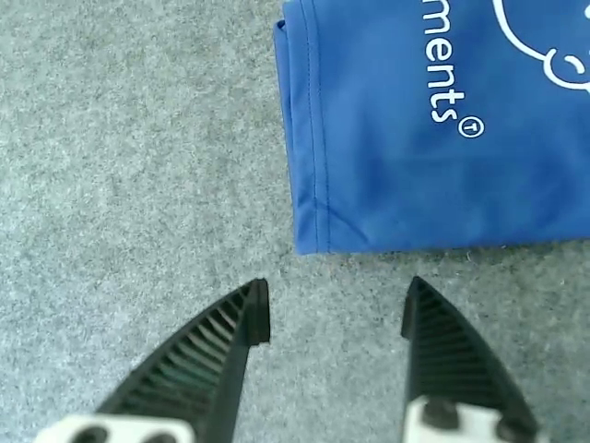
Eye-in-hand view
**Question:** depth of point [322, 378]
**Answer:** Looks like 23.5cm.

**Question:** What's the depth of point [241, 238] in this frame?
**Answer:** It's 25.0cm away.

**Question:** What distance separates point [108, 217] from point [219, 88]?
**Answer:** Just about 10.9cm.

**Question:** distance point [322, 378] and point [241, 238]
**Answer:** 9.3cm

